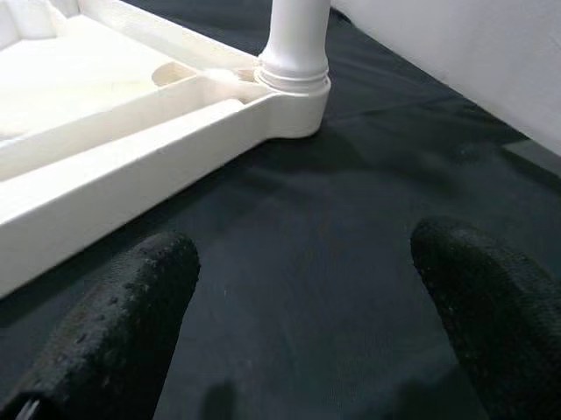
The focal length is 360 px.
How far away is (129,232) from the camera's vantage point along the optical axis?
20.1cm

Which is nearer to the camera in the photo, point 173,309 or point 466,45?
point 173,309

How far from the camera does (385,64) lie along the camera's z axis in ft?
1.401

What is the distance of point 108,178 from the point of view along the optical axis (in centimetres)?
17.9

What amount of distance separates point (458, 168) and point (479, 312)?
23.4 centimetres

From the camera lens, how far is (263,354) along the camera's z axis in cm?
15.7

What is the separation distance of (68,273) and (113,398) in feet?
0.470

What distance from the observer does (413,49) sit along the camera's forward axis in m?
0.459

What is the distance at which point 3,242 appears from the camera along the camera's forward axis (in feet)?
0.501

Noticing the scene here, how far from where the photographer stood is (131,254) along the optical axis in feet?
0.256

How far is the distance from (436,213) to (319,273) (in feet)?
0.324

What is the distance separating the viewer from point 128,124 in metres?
0.226

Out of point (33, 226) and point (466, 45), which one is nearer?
point (33, 226)

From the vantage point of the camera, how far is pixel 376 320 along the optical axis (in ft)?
0.571

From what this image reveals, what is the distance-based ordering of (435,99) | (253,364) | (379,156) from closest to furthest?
(253,364) < (379,156) < (435,99)

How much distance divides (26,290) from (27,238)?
2.9 cm

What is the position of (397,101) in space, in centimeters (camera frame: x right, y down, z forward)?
(11.4, -11.2, 35.4)

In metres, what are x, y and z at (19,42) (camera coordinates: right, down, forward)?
(-0.257, -0.168, 0.344)

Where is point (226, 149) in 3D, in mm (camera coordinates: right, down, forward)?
(-39, -44, 244)

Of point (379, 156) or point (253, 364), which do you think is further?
point (379, 156)

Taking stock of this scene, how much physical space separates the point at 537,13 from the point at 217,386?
0.429 meters

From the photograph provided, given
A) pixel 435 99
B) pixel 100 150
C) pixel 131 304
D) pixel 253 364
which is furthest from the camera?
pixel 435 99

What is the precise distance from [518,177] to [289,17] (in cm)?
21.4
